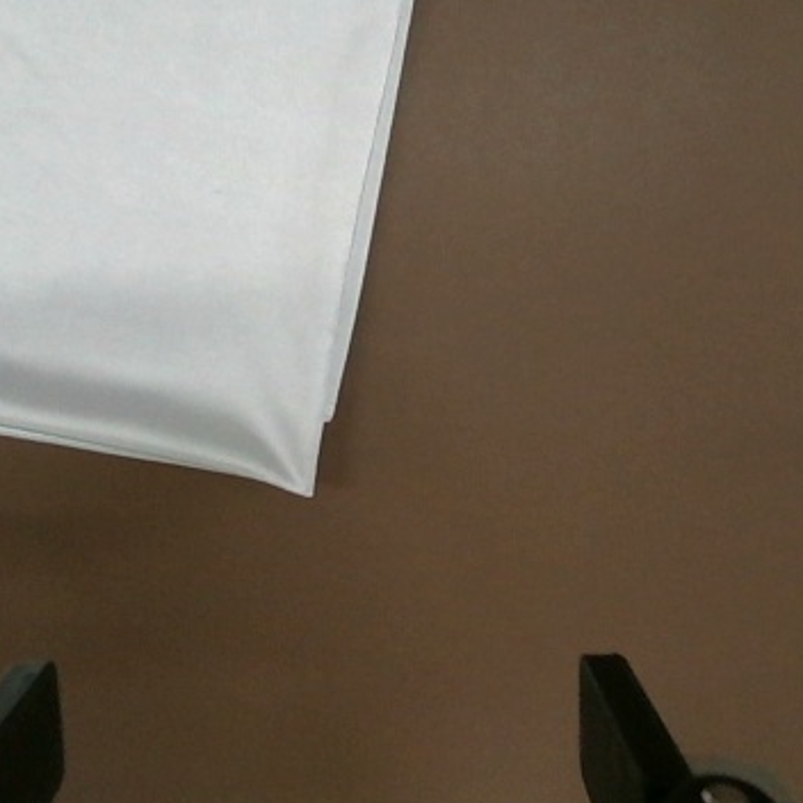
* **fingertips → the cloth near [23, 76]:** 40 centimeters
